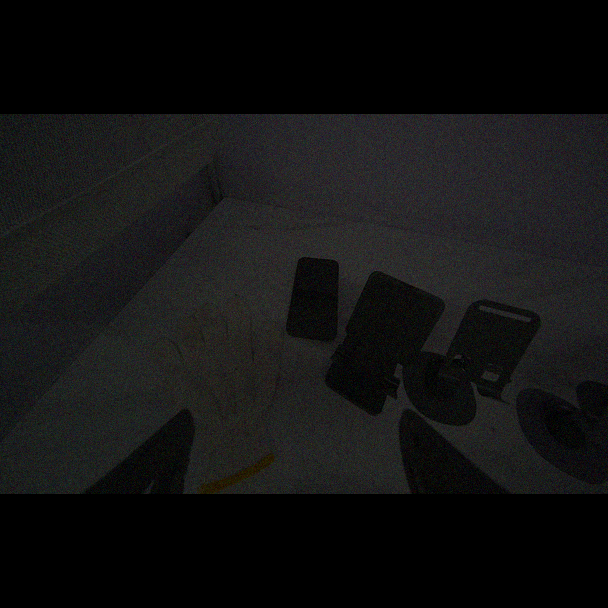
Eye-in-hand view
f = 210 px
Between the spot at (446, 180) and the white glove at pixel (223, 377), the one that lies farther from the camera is the spot at (446, 180).
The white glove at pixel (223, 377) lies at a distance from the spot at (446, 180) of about 50.0 centimetres.
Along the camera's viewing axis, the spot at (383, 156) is 40.7 centimetres out.
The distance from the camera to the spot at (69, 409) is 23.7 centimetres.
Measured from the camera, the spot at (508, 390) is 26.4 centimetres away.
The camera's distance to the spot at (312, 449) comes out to 22.2 centimetres.
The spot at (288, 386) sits 26.0 centimetres from the camera.
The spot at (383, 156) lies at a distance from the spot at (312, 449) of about 46.7 centimetres.
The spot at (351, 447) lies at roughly 22.4 centimetres from the camera.
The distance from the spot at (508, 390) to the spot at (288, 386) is 27.3 centimetres.
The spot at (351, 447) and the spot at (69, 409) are 31.3 centimetres apart.
